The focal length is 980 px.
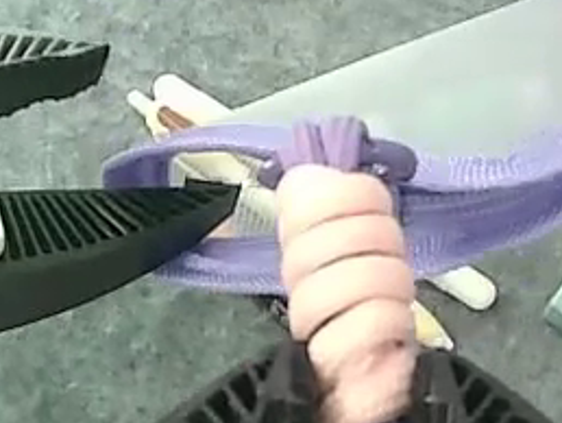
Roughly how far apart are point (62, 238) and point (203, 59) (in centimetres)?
16.1

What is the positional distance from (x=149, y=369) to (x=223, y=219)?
0.093 m

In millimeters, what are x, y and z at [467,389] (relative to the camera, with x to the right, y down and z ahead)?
(23, 22, 120)

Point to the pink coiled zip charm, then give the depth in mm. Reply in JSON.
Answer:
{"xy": [345, 258], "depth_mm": 135}

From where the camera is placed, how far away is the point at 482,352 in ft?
1.049

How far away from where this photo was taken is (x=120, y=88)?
372 mm

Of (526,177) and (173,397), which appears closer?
(526,177)

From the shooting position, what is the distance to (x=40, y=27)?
38.4 centimetres

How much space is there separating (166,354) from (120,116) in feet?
0.298

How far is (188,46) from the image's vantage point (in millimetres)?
377

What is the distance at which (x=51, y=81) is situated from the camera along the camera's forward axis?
0.872 ft

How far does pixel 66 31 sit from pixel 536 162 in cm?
23.4

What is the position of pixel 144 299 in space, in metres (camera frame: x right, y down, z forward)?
(-0.045, 0.029, 0.339)

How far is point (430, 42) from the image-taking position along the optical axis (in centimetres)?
35.9

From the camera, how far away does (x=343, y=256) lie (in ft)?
0.443

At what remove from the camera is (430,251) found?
207 millimetres

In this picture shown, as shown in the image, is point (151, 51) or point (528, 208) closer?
point (528, 208)
